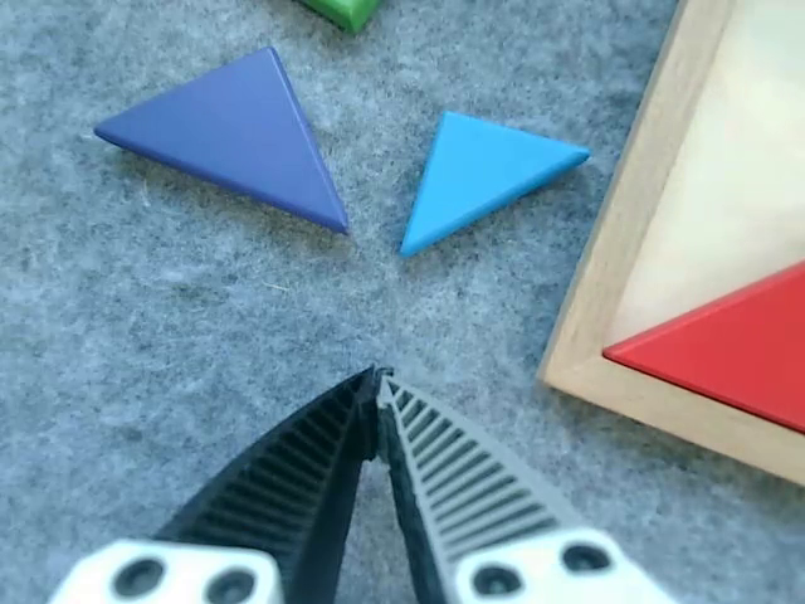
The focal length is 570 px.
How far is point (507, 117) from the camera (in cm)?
13.5
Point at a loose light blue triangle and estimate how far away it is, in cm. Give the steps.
Pixel: (484, 169)
Endpoints: (447, 112), (497, 208)
Apparent span = √((497 − 447)² + (208 − 112)²) = 108 px
True span ≈ 2.4 cm
Distance from the camera = focal length × true span / apparent span = 570 × 2.4 / 108 = 12.7 cm
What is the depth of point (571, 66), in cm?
13.5
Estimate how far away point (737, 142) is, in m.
0.13
